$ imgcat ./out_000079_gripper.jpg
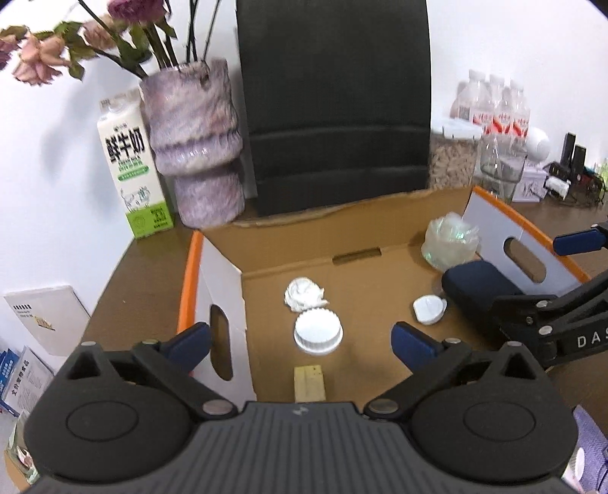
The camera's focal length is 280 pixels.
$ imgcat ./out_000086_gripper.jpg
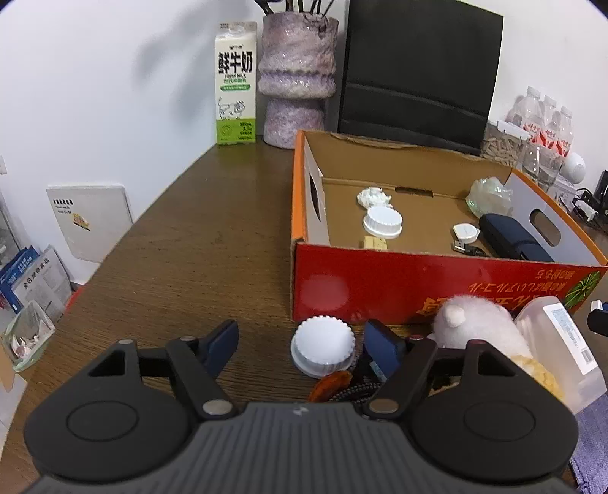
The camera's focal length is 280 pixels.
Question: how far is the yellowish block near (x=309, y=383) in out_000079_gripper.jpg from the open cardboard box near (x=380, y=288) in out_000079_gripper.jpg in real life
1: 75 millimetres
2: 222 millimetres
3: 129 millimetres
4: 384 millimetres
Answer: 3

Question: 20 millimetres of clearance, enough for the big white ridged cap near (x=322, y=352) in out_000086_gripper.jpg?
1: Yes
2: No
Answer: 2

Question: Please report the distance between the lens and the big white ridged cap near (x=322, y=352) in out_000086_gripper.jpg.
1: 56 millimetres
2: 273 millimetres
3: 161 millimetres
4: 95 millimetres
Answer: 3

